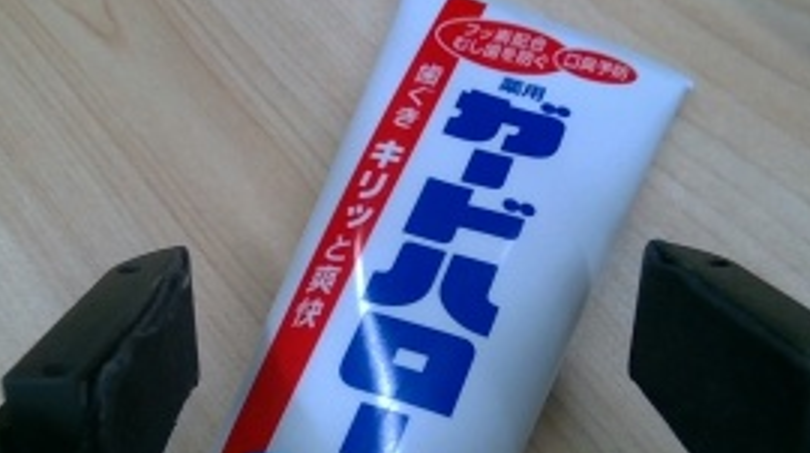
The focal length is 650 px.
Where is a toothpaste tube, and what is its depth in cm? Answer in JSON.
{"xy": [514, 112], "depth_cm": 11.7}
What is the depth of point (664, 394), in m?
0.09
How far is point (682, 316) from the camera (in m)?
0.08
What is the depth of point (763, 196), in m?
0.13
